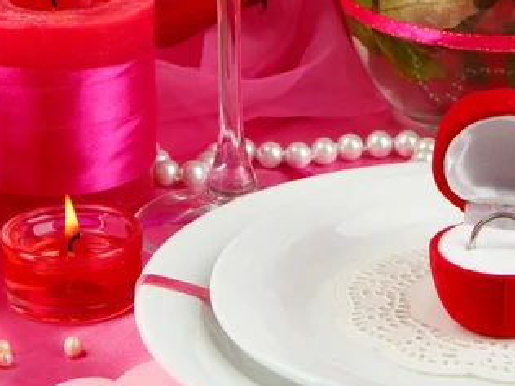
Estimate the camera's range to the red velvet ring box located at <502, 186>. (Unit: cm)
76.7
